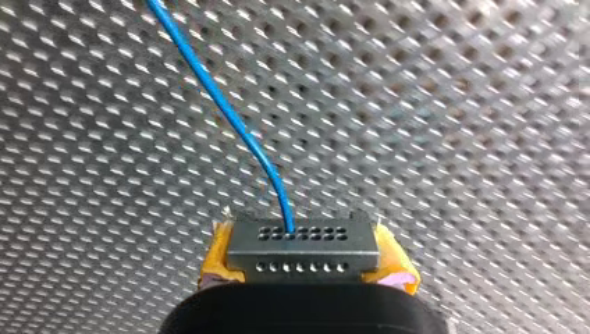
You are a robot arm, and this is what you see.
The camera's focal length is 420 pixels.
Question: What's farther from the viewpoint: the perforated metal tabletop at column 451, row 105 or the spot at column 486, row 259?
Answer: spot at column 486, row 259

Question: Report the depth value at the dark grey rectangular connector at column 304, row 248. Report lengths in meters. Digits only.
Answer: 0.11

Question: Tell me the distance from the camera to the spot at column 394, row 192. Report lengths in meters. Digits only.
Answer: 0.31

